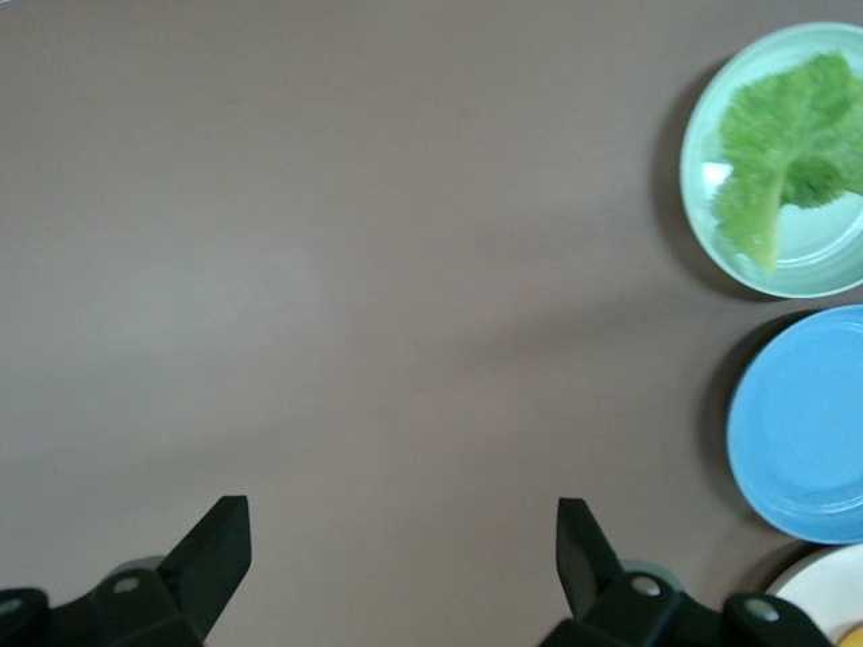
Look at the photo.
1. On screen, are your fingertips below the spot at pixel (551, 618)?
No.
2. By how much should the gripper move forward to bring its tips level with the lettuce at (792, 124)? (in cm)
24.7 centimeters forward.
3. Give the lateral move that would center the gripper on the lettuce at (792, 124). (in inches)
Maybe 11.0 inches right.
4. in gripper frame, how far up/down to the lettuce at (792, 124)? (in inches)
The gripper should go 7.7 inches up.
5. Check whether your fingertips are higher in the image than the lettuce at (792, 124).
No.
